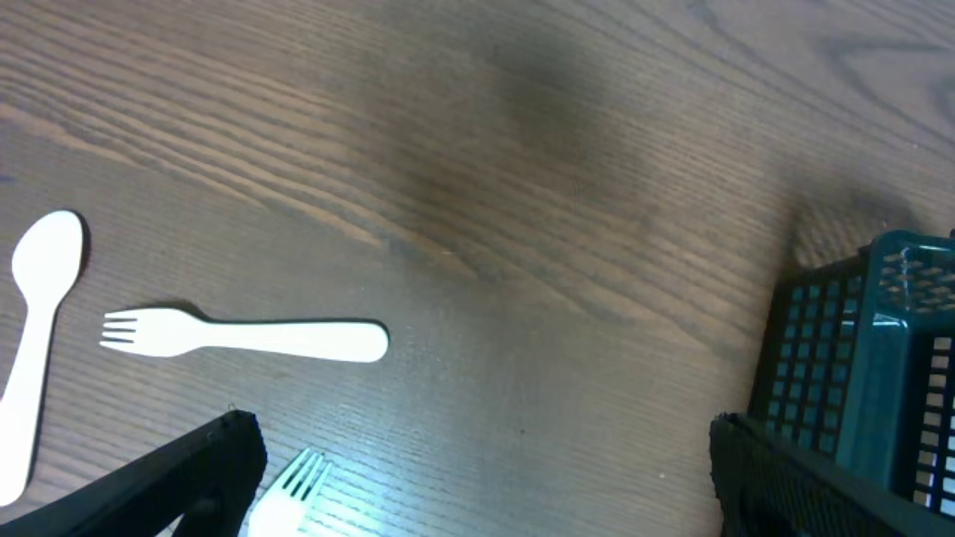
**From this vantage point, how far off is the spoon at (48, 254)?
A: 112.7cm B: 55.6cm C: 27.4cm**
C

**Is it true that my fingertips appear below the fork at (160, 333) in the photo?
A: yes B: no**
A

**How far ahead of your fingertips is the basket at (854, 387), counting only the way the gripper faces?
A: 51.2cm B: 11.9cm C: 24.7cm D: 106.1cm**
B

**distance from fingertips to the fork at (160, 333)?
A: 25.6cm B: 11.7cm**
A

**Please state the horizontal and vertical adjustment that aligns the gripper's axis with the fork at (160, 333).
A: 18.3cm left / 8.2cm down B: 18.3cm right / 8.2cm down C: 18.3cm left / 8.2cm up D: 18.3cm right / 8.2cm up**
A

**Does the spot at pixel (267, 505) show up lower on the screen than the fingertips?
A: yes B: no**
A

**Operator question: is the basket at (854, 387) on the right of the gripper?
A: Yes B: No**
A

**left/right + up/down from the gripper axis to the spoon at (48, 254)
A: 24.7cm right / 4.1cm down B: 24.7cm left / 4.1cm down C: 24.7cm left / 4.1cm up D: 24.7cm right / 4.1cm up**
B

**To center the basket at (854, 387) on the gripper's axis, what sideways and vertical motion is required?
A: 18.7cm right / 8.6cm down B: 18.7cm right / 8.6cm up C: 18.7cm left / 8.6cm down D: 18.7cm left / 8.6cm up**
A

